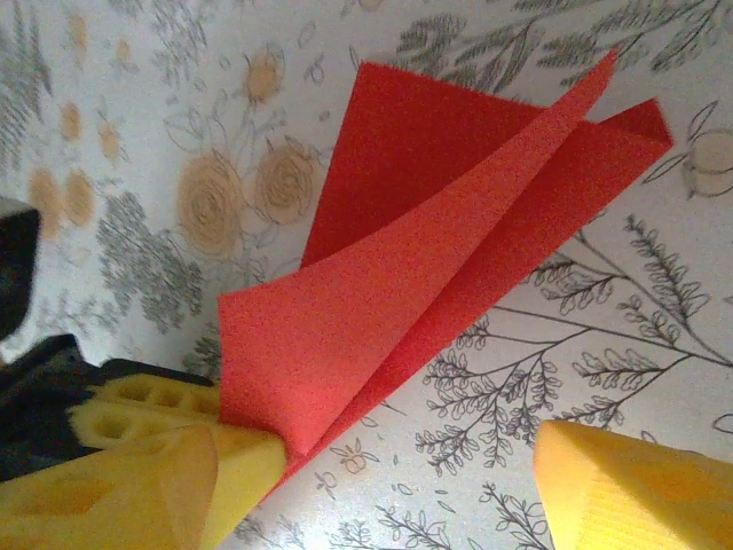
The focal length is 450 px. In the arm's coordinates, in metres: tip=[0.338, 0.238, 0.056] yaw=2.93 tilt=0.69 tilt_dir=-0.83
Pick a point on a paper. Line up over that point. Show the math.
Paper: pixel (401, 201)
Where the gripper would land: (456, 389)
Gap right in the picture ≈ -0.015 m
Gap up in the picture ≈ 0.054 m
Picture right, in the arm's axes = (cos(yaw), sin(yaw)) = (cos(2.93), sin(2.93)) = (-0.978, 0.210)
Picture up, in the arm's axes = (-sin(yaw), cos(yaw)) = (-0.210, -0.978)
Move = gap right × picture right + gap up × picture up = -0.015 × (-0.978, 0.210) + 0.054 × (-0.210, -0.978) = (0.003, -0.056) m
Target = tip + move = (0.338, 0.238) + (0.003, -0.056) = (0.341, 0.182) m
Distance to move = √(0.003² + (-0.056)²) = 0.056 m
Lined up before the move (within 0.02 m)? 0.056 ≥ 0.02, so no
